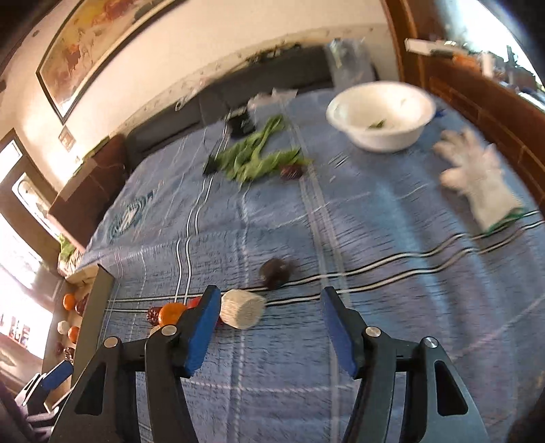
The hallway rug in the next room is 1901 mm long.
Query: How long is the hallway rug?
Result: The hallway rug is 1901 mm long.
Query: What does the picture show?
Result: A dark gripper reaches over a table with a striped blue-grey cloth, where some round fruit-like items, a white bowl and a few other objects are lying.
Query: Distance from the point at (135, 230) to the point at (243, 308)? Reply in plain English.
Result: Straight-line distance, the point at (243, 308) to the point at (135, 230): 31 centimeters.
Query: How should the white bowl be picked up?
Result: Grip its rim gently, keeping it level.
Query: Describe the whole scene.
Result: A table is covered with a blue-grey striped cloth, with a cluster of small round items near the middle and a white bowl, a green bundle and a pale glove-like item further back. A box holding more round items sits at the left edge, and dark gripper fingers show at the bottom. Behind the table are a dark seat or bench, a pale wall and a framed picture.
